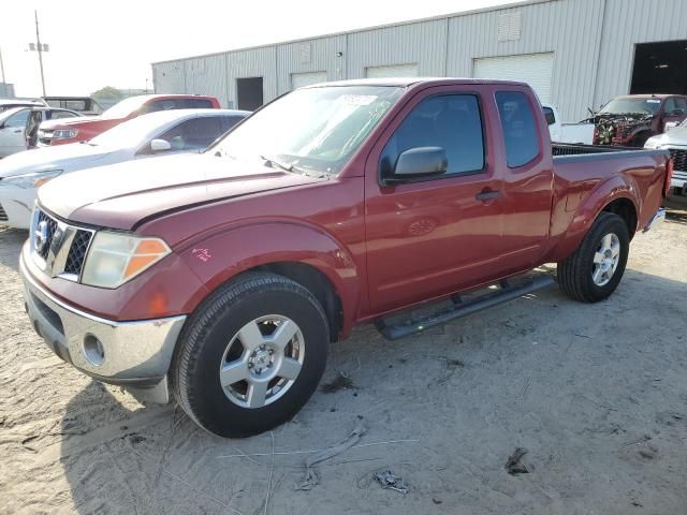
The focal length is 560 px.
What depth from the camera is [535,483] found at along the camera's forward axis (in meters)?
2.67

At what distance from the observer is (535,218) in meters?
4.19

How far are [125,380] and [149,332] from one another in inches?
11.4

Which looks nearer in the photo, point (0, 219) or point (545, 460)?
point (545, 460)

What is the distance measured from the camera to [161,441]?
116 inches

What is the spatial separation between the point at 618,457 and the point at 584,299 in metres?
2.36

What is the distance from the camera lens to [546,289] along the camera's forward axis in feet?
18.0

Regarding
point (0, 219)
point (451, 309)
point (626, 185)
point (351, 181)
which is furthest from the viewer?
point (0, 219)

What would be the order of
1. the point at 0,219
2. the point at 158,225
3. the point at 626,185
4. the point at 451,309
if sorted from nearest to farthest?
the point at 158,225 → the point at 451,309 → the point at 626,185 → the point at 0,219

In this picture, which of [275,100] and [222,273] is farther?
[275,100]

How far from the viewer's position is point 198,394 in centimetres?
265

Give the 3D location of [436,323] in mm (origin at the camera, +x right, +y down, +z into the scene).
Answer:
(602, 428, 3650)

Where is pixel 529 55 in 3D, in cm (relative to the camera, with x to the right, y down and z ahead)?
(649, -705, 1961)

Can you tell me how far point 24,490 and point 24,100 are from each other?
56.4 ft

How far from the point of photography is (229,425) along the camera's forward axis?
9.26 ft

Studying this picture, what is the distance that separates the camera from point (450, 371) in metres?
3.78

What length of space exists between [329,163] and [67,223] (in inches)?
55.0

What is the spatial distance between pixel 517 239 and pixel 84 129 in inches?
290

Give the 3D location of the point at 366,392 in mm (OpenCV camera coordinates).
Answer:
(143, 835, 3490)

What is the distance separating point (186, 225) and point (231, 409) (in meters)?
0.94

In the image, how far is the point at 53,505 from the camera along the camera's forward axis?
2.47 metres

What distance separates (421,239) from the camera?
3.42 meters

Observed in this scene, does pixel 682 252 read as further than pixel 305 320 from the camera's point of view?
Yes
